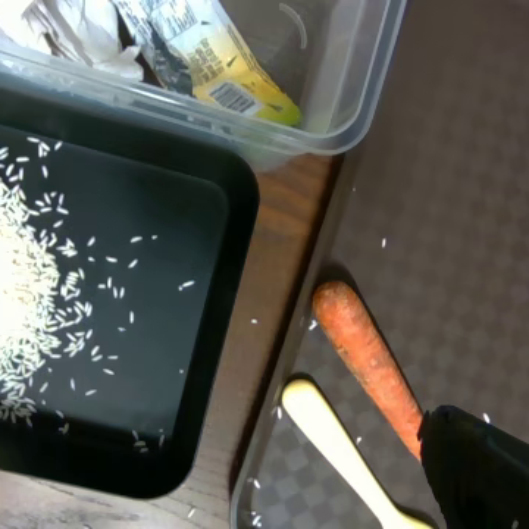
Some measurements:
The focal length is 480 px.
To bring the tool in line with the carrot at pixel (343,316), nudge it right.
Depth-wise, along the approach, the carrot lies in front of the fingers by 0.162 m.
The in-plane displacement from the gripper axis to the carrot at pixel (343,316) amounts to 0.085 m to the right and 0.075 m down.
